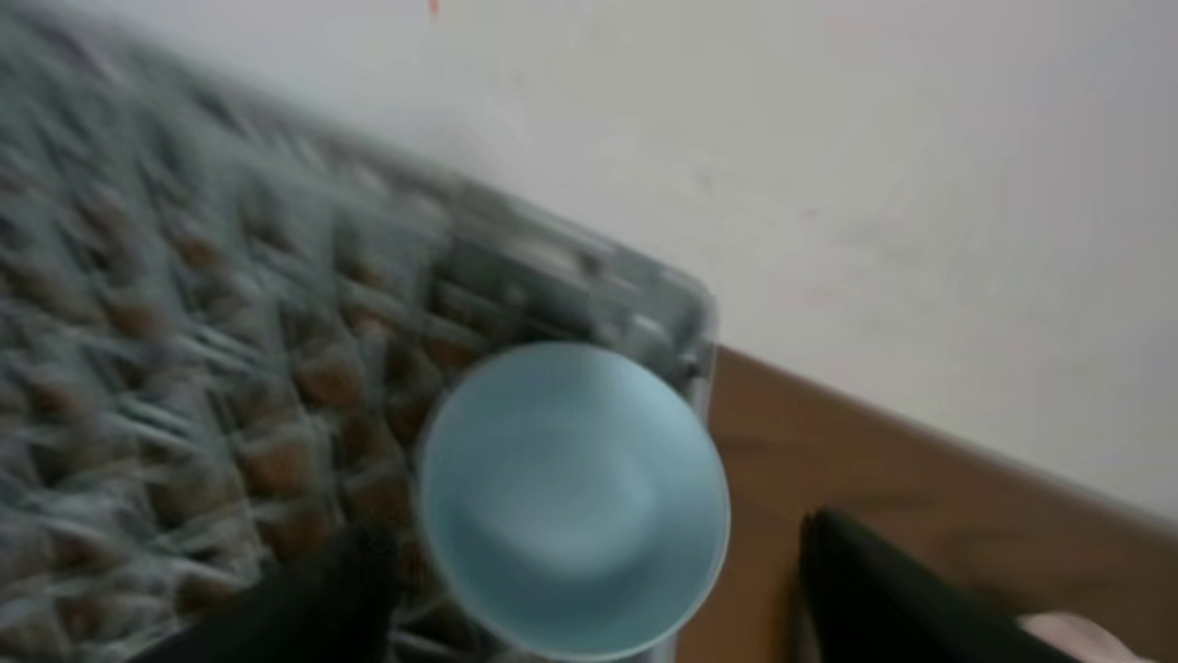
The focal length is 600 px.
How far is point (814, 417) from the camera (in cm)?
46.7
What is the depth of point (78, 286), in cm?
31.2
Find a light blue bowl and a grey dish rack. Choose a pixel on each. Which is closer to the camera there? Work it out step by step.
Light blue bowl: at (575, 488), depth: about 26.2 cm
Grey dish rack: at (267, 277), depth: about 35.2 cm
Comparison: 26.2 < 35.2
Closer to the camera: light blue bowl
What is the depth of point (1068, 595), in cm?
45.8
